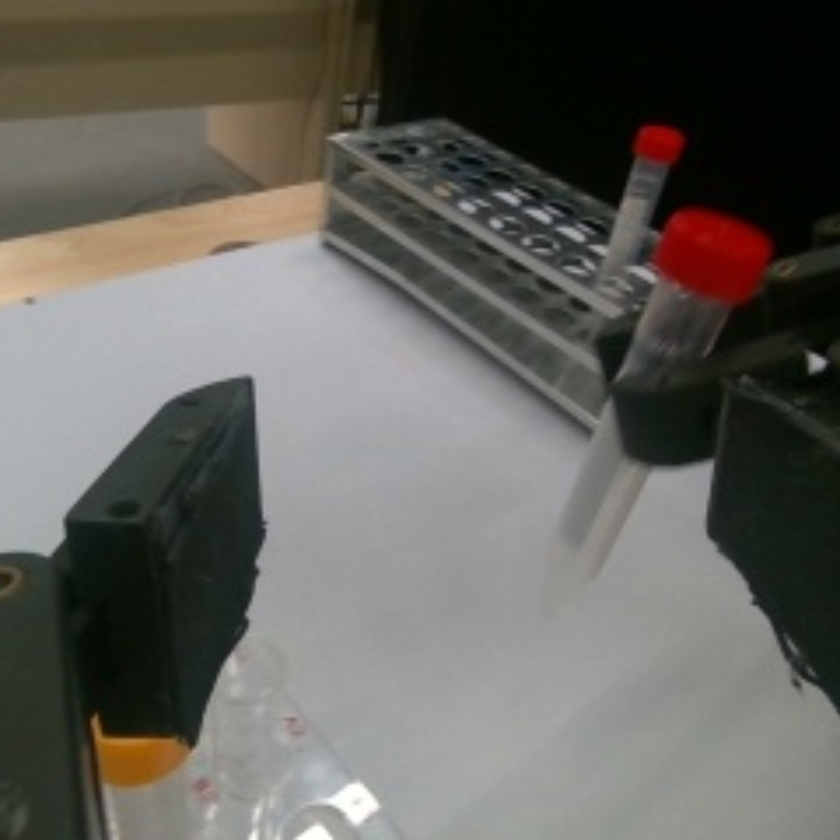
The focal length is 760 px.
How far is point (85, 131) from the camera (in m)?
2.31
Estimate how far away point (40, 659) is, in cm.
5.9
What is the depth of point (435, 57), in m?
1.44
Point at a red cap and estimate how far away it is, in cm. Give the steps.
Pixel: (712, 257)
Edge pixels: (663, 232), (762, 276)
Size in pixels = √((762 − 663)² + (276 − 232)²) = 108 px
Real size ≈ 2.2 cm
Depth = focal length × real size ÷ size in pixels = 760 × 2.2 ÷ 108 = 15.5 cm
